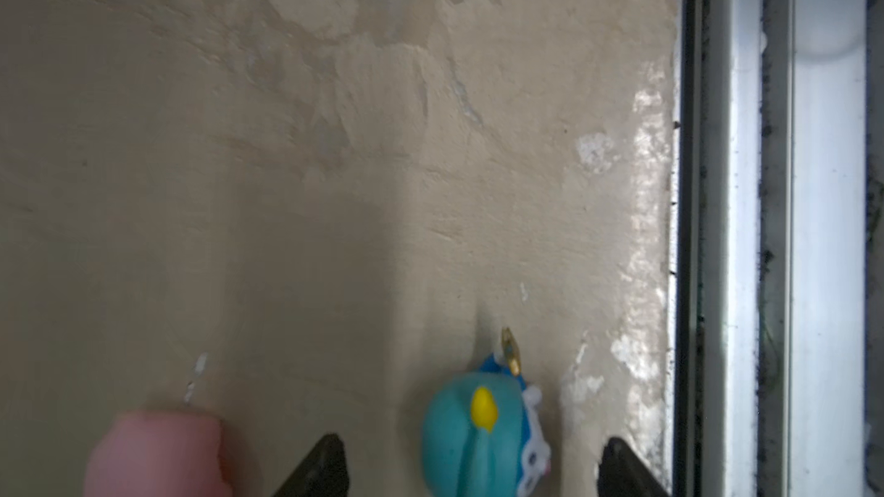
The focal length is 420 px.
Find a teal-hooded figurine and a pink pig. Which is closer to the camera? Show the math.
Teal-hooded figurine: at (484, 457), depth: about 7.9 cm
Pink pig: at (154, 495), depth: about 10.5 cm
Comparison: 7.9 < 10.5
Closer to the camera: teal-hooded figurine
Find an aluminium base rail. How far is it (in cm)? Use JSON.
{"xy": [826, 251], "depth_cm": 12.1}
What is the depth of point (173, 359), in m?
0.13
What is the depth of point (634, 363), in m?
0.12
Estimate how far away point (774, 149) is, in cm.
12.4
